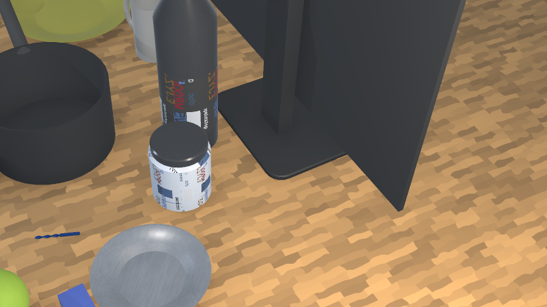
Please report the distance between the lens and pixel (495, 108).
=> Roughly 1.196m.
Does the plate at (151, 268) sit beyond the 2m mark from the camera? Write 1 for yes and 0 for no.
=> 0
Depth estimate for the monitor at (342, 83), please.
=> Depth: 0.927m.
How far are the jar at (180, 165) and the monitor at (342, 83) from each other?
=> Roughly 0.246m.
Need depth of the jar at (180, 165) from the camera.
=> It's roughly 0.928m from the lens.
Say whether pixel (191, 185) is located less than 0.4m from the camera that shot this. Write 1 for yes and 0 for no.
=> 0
